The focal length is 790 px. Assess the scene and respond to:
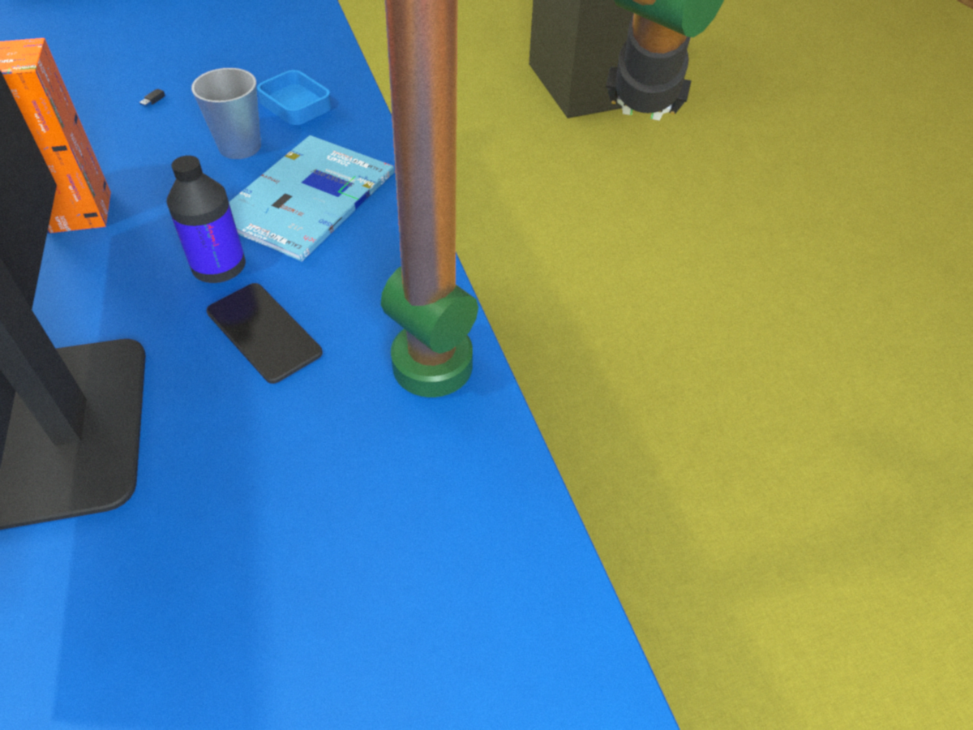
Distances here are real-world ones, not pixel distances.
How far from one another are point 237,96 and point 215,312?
0.37 m

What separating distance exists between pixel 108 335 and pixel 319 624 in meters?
0.44

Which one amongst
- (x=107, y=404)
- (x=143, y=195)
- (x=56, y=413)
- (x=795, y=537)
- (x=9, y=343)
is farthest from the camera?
(x=795, y=537)

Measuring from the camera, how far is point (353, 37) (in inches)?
52.79

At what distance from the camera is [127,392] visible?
83.9 cm

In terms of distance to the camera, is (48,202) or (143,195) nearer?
(48,202)

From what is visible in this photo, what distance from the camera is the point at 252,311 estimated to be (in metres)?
0.92

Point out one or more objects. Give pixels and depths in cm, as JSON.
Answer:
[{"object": "plug", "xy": [152, 97], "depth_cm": 119.6}, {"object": "bottle", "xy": [204, 223], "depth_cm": 89.2}]

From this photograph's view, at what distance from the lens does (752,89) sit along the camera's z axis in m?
2.90

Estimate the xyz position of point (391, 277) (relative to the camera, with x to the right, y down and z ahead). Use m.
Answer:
(-0.095, -0.087, 0.791)

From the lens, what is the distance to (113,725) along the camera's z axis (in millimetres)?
638

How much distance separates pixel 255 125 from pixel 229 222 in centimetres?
24.4

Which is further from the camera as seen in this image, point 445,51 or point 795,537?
point 795,537

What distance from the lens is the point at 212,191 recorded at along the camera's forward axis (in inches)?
34.93

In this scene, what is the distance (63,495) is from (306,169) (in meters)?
0.54

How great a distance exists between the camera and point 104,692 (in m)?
0.65

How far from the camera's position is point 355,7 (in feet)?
10.63

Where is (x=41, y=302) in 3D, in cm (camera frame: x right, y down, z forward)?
(-52.5, -7.3, 93.4)
